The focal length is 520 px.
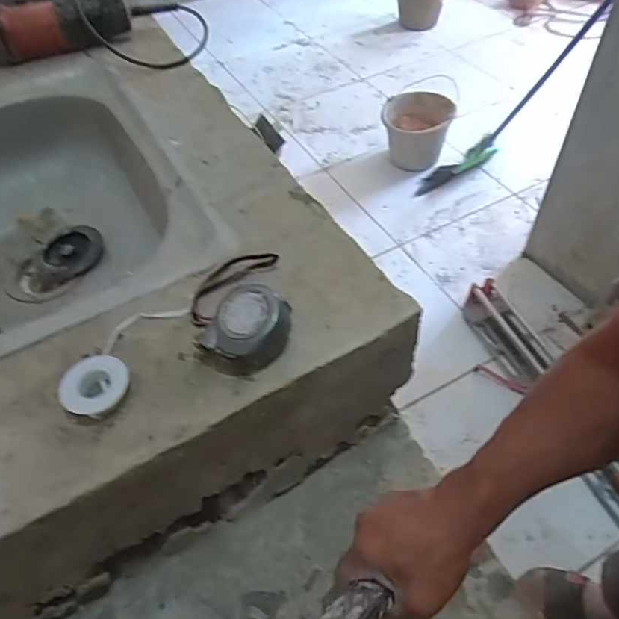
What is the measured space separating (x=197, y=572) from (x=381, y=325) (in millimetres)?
293

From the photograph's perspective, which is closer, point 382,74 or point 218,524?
point 218,524

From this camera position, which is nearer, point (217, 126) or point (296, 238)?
point (296, 238)

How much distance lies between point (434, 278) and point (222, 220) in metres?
1.25

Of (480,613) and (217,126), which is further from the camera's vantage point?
(217,126)

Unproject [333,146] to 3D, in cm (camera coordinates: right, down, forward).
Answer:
(10.2, -69.0, 221.9)

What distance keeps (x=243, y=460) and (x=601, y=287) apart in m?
1.34

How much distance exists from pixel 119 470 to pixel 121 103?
1.755 feet

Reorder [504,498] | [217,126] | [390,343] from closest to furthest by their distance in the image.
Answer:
[504,498] < [390,343] < [217,126]

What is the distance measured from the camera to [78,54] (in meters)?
0.80

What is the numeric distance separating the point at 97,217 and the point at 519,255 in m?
1.39

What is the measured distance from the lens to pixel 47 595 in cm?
43.2

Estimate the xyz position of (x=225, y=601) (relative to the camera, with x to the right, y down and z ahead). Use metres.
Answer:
(-0.078, 0.270, 0.486)

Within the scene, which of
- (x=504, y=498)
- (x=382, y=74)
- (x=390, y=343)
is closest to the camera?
(x=504, y=498)

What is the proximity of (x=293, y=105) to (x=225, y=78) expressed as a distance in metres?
0.43

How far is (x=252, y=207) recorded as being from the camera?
555mm

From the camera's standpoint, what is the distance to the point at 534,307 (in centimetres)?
157.6

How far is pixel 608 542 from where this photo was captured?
1.19 m

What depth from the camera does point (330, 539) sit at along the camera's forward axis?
0.52 meters

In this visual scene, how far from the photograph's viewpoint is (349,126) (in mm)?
2331

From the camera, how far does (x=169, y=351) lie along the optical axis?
44.1 centimetres

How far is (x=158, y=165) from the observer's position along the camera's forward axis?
24.38 inches

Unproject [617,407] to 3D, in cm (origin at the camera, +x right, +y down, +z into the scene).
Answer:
(20.3, 6.4, 34.5)
